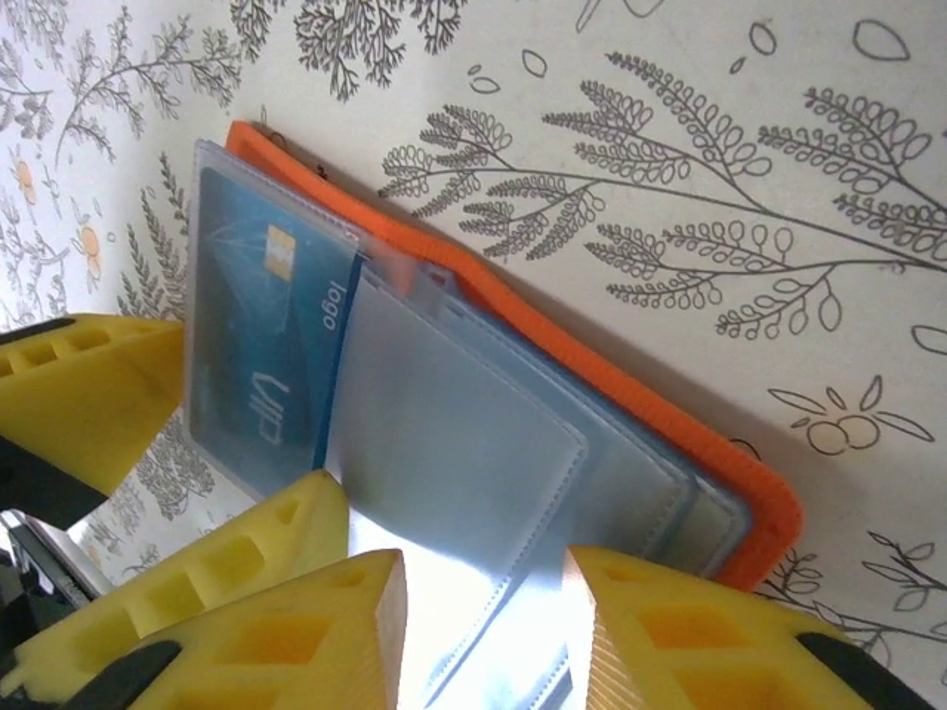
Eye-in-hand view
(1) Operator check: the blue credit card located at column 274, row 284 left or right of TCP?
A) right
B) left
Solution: B
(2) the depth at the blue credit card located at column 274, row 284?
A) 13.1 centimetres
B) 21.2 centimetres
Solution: A
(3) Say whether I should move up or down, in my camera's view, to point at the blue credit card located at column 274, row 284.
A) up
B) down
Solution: A
